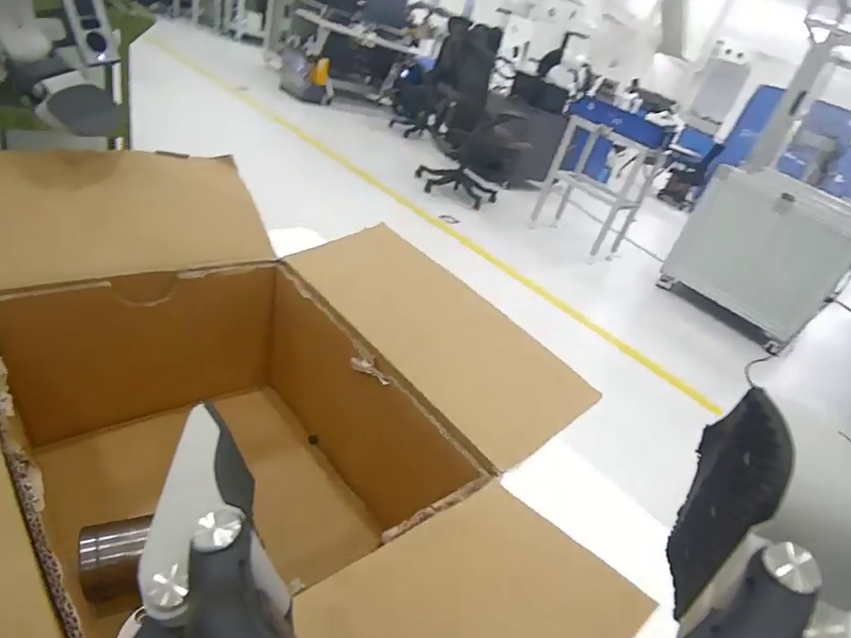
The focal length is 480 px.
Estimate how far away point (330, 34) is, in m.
4.383
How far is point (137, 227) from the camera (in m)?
0.391
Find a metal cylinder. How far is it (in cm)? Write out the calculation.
Position in the image: (111, 550)
Endpoints: (115, 522), (115, 596)
Span in pixels = 596 − 522 = 74 px
Physical span ≈ 5.0 cm
Depth = focal length × physical span ÷ span in pixels = 480 × 5.0 ÷ 74 = 32.4 cm
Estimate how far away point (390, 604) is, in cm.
23.2
